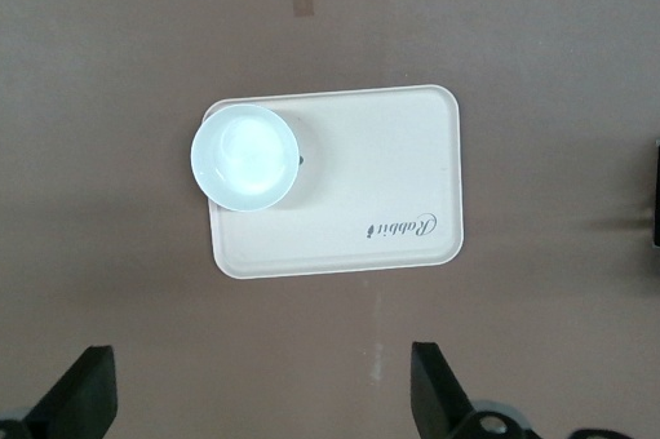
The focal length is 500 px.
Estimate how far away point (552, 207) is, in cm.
61.8
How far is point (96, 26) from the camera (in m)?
0.589
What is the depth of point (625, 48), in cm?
59.6
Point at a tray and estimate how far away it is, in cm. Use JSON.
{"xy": [397, 173], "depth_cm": 61.0}
